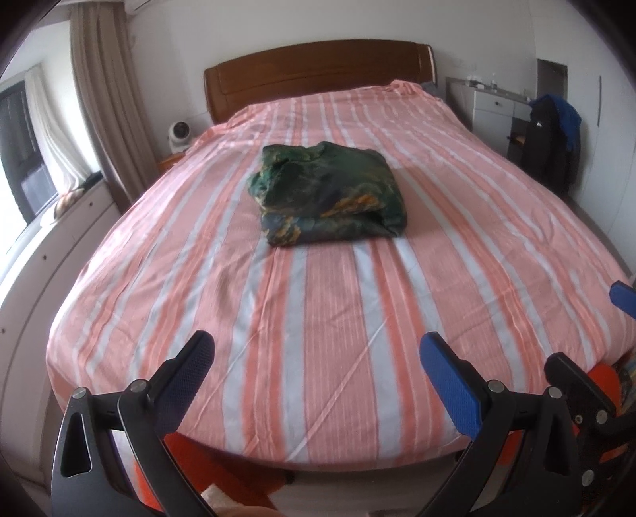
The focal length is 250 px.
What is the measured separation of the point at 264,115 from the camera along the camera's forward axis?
1.43 meters

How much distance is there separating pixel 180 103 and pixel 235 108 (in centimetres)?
65.8

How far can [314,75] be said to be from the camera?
1441 millimetres

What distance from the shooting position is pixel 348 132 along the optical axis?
3.497 ft

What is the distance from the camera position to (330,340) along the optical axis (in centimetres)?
31.6

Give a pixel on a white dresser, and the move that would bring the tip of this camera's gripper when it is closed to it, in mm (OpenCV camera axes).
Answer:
[496, 107], offset (1392, -1233, 1061)

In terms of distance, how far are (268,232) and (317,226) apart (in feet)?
0.32

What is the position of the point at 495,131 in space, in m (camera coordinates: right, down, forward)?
(1.431, -1.053, 1.322)

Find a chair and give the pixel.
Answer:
(553,140)

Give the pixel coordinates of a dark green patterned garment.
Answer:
(329, 198)

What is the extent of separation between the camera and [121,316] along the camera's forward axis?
379 millimetres

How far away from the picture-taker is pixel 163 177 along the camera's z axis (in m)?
1.06

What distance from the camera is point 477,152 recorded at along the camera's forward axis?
0.76 metres

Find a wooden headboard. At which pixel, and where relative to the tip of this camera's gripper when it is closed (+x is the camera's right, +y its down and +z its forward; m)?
[318,75], offset (0.024, -1.448, 1.310)

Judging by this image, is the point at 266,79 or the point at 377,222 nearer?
the point at 377,222

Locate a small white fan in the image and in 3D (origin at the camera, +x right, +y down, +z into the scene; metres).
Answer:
(180, 132), at (-1.242, -1.216, 1.777)

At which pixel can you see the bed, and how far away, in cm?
(318,325), 33.5 cm

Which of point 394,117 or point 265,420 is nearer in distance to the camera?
point 265,420

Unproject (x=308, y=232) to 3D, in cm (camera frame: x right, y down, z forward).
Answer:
(-1.1, -5.7, 44.1)

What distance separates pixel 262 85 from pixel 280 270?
1796 mm

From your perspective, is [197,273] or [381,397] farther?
[197,273]

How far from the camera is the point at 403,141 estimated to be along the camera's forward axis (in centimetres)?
91.8
